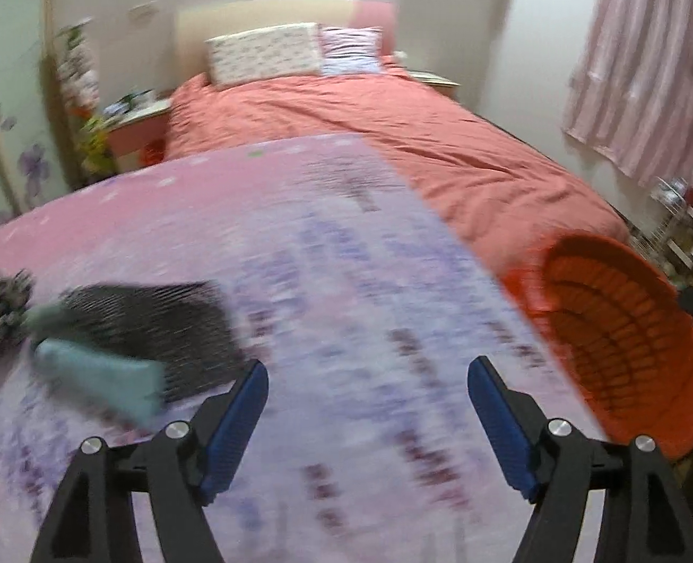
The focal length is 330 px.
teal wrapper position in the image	column 97, row 369
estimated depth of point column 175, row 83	1.557 meters
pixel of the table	column 349, row 266
